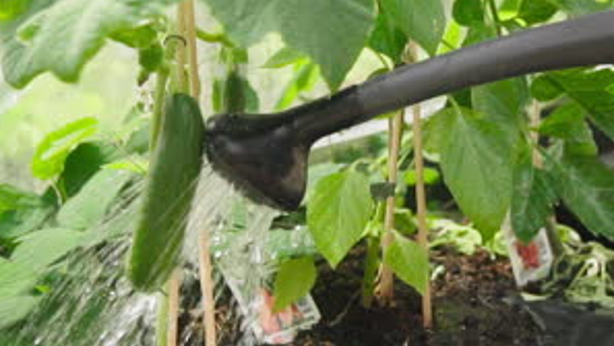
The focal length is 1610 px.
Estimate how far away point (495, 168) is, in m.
1.554
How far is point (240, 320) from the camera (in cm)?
182.0
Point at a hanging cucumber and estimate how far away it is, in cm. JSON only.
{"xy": [168, 193], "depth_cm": 125.1}
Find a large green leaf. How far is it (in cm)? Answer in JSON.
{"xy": [123, 1], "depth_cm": 108.8}
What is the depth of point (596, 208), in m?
1.831
